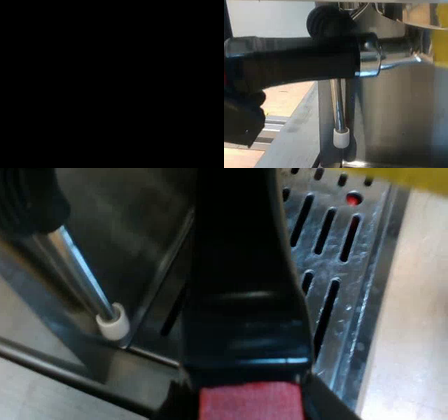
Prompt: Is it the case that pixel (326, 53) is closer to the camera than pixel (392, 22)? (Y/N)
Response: Y

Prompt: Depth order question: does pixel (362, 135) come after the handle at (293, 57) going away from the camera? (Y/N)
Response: Y

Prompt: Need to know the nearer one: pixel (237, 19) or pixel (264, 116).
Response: pixel (264, 116)

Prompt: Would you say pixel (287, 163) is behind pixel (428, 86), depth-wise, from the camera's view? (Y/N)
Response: Y

